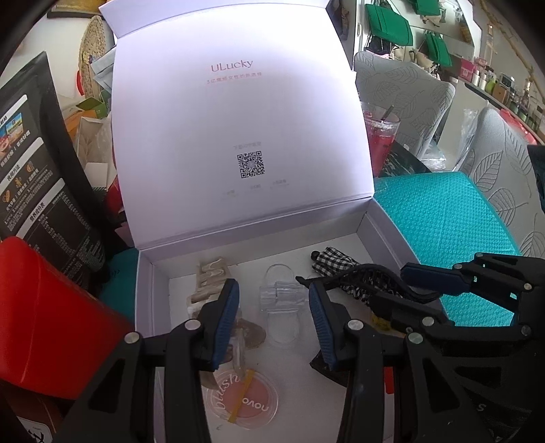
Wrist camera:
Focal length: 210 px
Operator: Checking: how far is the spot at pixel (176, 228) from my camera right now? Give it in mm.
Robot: 153
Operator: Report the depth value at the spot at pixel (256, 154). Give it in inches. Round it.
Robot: 6
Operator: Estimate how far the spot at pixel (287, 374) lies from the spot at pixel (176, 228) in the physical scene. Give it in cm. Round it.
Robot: 15
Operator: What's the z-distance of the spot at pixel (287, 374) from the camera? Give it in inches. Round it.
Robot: 5
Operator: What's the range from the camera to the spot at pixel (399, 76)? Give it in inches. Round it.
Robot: 20
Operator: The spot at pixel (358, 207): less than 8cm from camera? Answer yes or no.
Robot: No.
